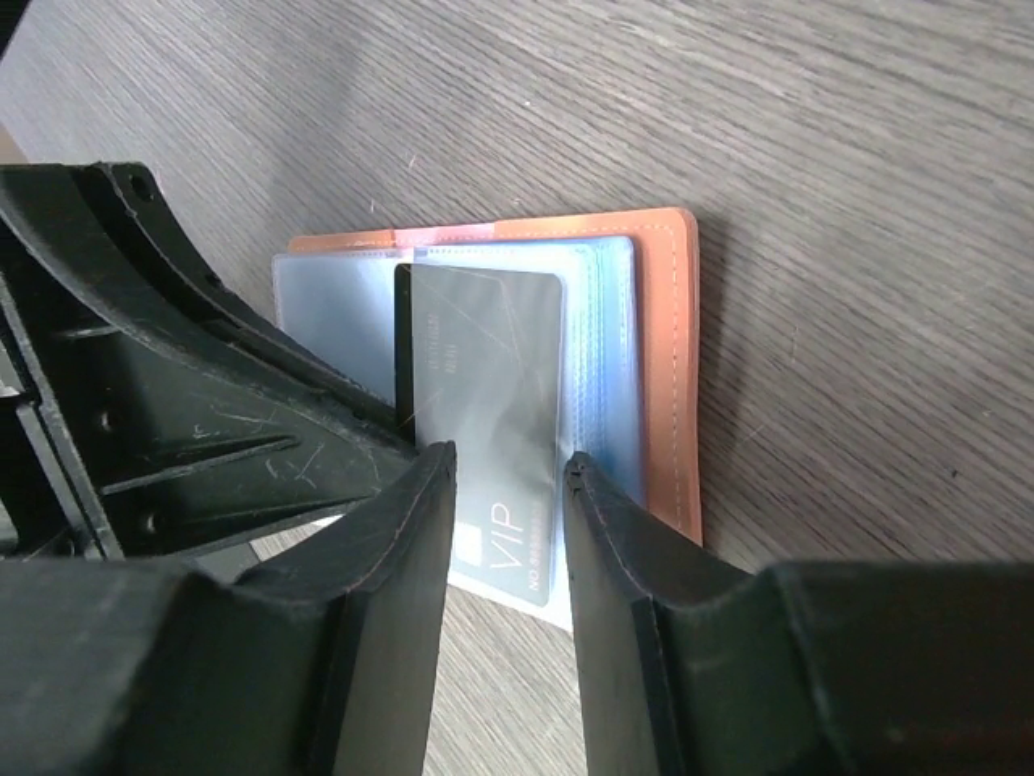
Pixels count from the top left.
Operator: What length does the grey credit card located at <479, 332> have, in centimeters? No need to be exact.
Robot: about 8 centimeters
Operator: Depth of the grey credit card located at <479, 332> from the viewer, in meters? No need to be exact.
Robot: about 0.16 meters
